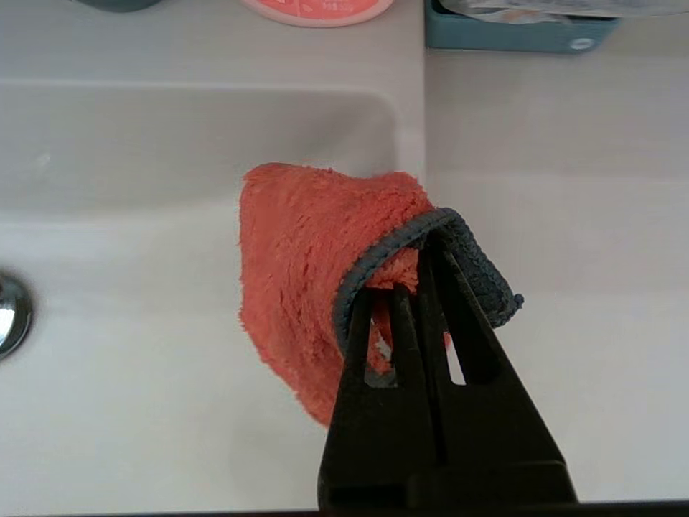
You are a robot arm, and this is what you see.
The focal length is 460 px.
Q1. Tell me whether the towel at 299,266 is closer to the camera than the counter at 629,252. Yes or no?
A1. yes

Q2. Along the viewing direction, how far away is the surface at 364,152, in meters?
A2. 0.242

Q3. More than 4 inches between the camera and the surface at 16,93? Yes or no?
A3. yes

